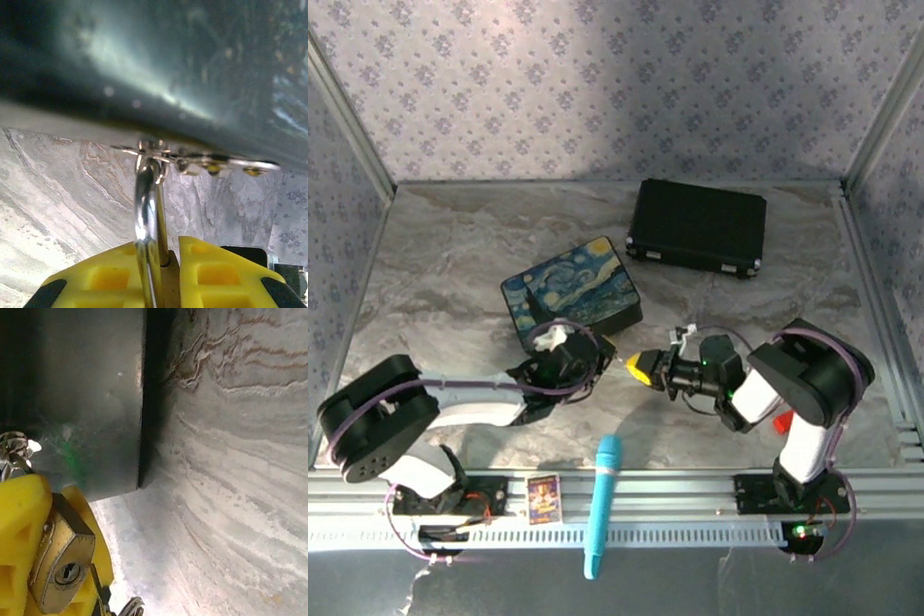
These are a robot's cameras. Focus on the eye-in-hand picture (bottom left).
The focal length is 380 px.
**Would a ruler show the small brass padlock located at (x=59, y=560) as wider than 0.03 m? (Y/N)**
N.

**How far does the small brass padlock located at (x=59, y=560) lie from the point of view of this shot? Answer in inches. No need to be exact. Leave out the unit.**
4

